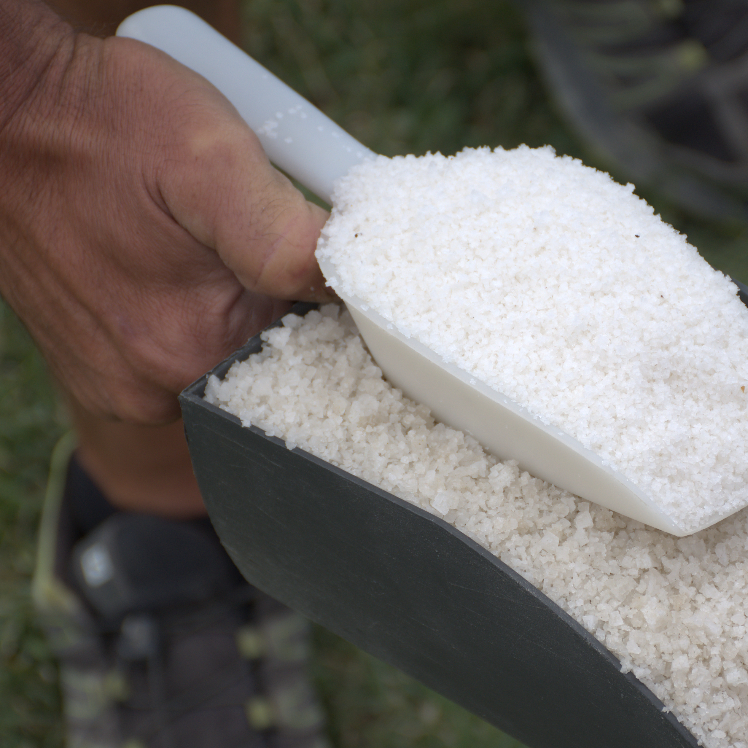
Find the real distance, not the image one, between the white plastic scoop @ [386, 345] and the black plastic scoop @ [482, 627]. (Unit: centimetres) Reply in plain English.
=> Estimated: 8.1 centimeters.
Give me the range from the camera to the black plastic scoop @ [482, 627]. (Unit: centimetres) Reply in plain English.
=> The black plastic scoop @ [482, 627] sits about 44.2 centimeters away.
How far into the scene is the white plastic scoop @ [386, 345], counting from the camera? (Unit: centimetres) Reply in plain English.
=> Maybe 44.4 centimeters.
